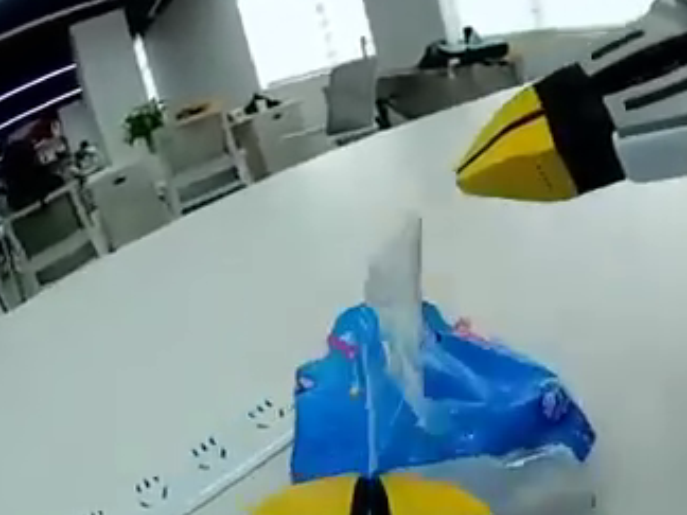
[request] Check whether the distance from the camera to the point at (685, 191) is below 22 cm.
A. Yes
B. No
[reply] B
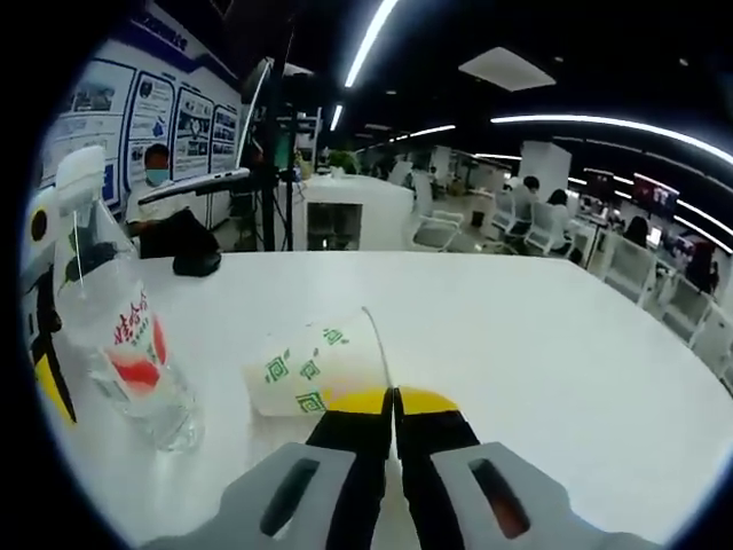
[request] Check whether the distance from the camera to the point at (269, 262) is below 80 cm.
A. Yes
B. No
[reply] A
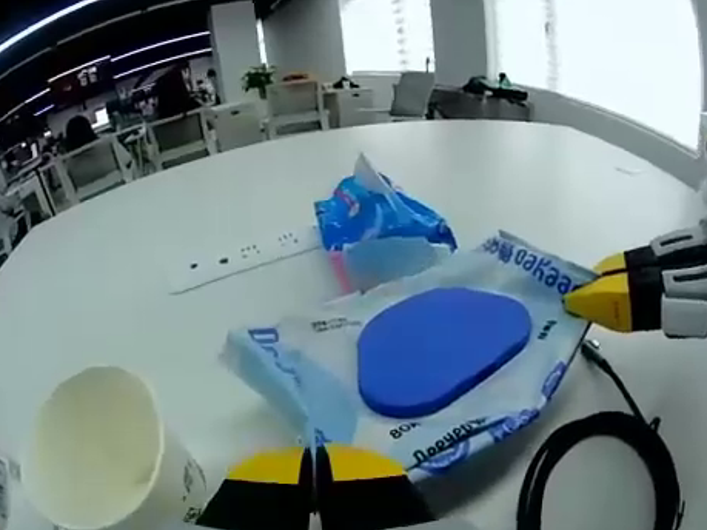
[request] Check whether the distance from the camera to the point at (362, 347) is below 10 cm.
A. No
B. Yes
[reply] A
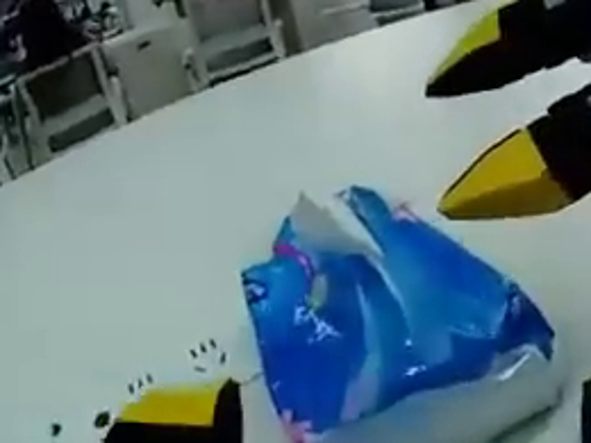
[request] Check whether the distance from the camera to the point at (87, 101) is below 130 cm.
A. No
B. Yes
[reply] A
